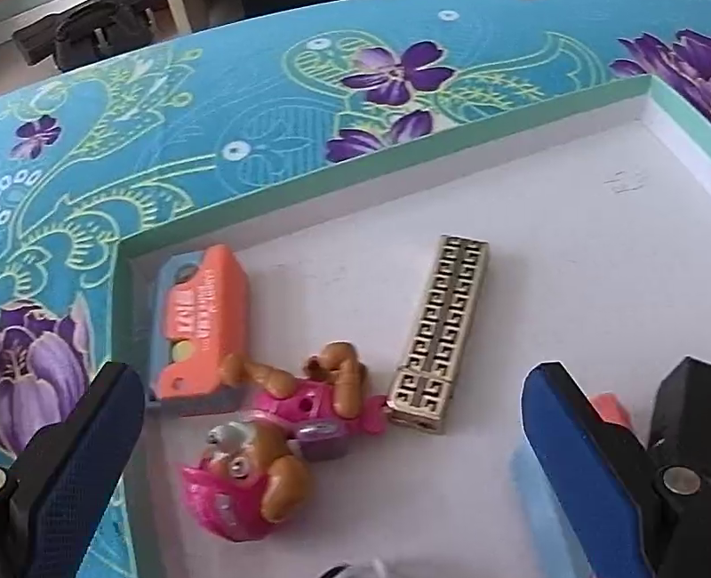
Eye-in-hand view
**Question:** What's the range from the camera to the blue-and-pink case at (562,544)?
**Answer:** 15.0 centimeters or so.

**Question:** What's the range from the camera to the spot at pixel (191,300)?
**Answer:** 21.6 centimeters or so.

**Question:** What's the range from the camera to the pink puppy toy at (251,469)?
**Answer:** 16.1 centimeters or so.

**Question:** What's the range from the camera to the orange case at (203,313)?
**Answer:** 21.1 centimeters or so.

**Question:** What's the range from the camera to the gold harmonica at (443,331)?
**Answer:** 20.1 centimeters or so.

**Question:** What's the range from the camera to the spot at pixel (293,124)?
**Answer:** 29.6 centimeters or so.

